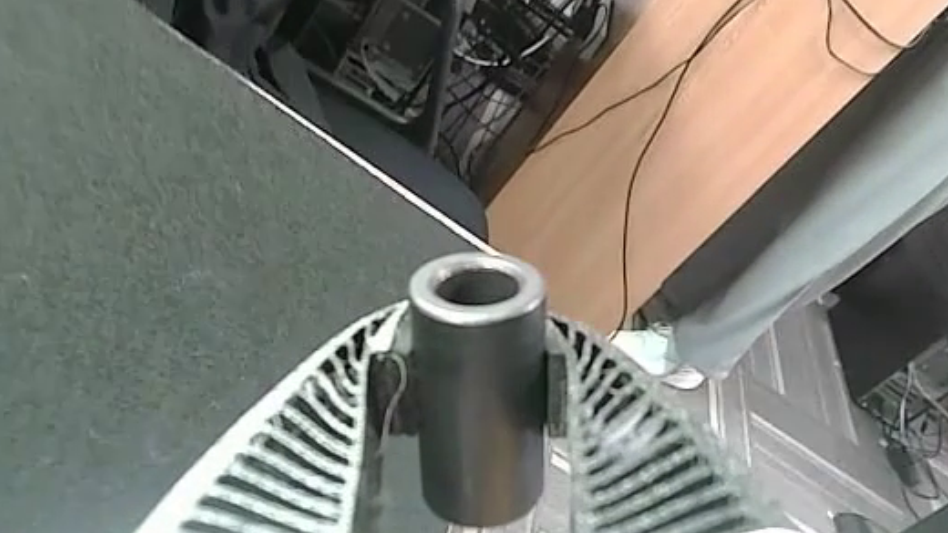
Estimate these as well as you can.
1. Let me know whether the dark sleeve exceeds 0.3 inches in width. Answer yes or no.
yes
